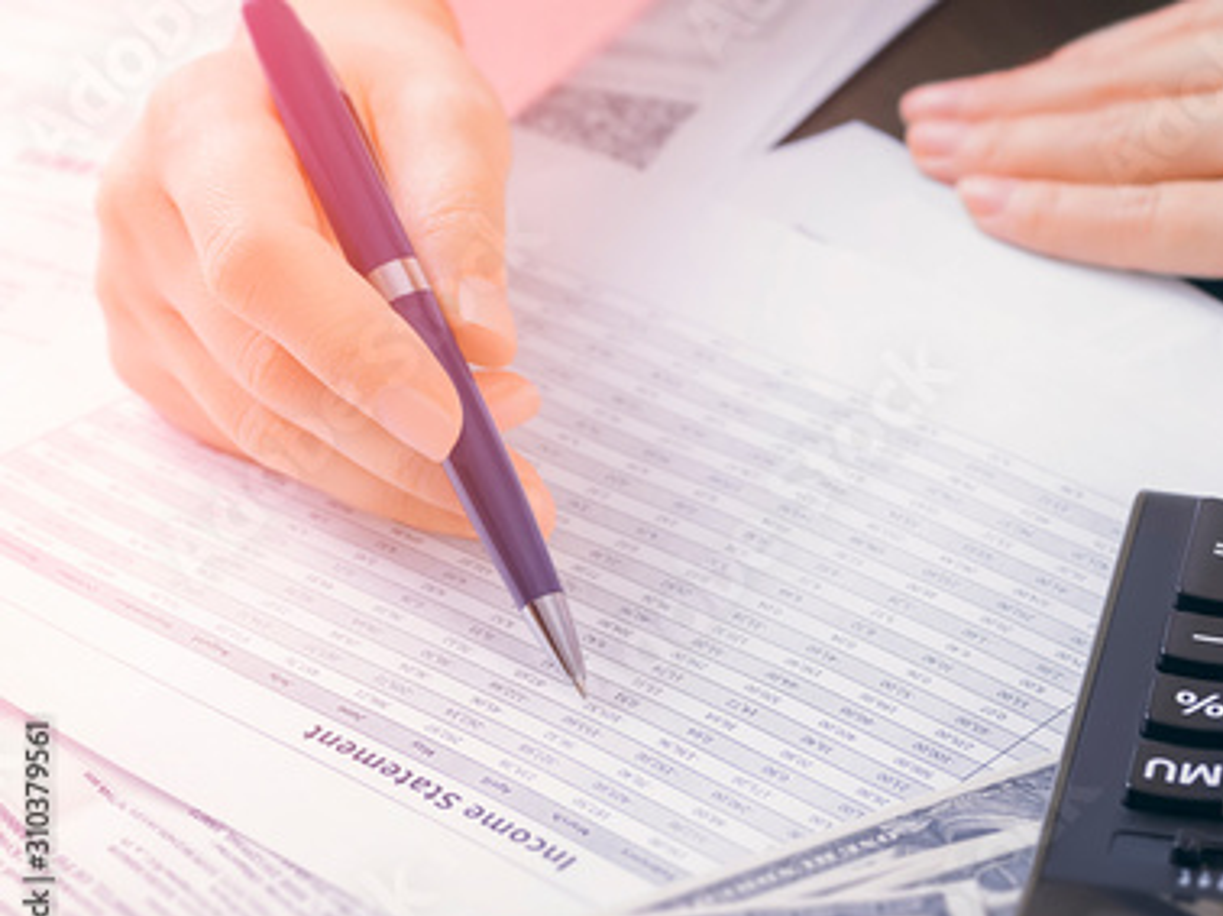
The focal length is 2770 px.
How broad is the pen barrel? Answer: 1.0cm
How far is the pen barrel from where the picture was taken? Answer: 42.3cm
